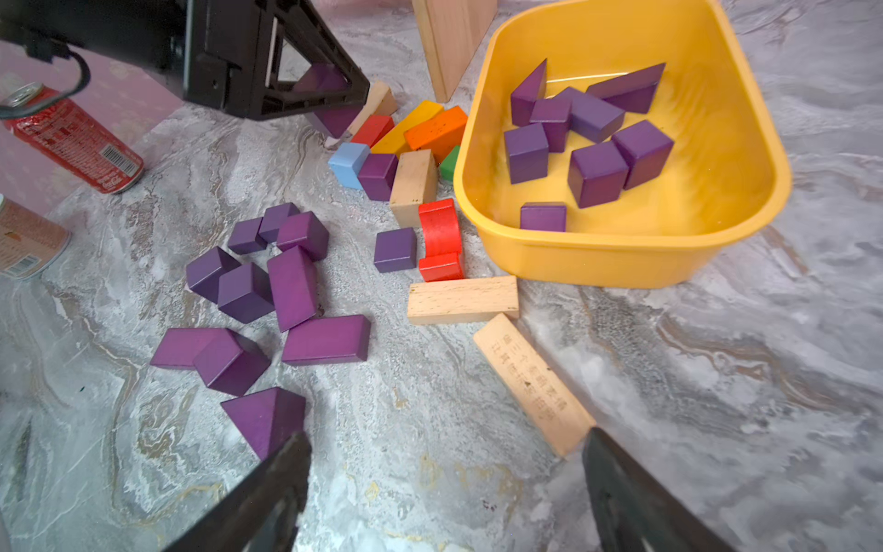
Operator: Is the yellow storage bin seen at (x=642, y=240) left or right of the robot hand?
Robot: right
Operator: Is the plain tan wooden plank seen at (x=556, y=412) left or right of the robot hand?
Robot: right
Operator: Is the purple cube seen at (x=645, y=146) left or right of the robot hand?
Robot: right
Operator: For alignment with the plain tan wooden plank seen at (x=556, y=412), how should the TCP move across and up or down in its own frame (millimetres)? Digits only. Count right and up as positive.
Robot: 59, -46
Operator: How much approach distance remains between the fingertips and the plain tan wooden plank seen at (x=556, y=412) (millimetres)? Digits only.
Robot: 52
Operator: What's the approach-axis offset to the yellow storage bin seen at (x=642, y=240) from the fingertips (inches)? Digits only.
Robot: 2.9
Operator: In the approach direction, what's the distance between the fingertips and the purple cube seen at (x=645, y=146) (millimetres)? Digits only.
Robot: 164
